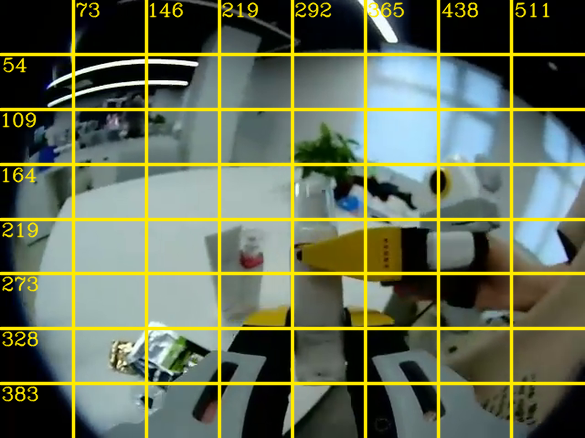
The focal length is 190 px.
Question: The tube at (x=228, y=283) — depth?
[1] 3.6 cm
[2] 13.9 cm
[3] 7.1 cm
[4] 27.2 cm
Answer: 4

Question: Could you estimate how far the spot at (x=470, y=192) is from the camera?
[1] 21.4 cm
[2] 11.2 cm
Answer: 2

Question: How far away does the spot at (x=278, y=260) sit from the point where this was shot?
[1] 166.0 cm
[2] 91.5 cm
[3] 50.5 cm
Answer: 3

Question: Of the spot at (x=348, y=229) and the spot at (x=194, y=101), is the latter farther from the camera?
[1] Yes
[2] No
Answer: 1

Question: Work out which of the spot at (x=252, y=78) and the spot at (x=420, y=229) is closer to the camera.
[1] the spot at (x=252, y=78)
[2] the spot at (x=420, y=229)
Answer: 2

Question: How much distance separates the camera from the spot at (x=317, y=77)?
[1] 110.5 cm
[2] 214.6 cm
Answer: 2

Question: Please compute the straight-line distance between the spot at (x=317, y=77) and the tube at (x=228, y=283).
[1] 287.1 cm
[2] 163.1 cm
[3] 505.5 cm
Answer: 1

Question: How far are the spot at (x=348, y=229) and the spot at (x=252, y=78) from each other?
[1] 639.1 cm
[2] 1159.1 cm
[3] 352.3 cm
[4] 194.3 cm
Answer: 3

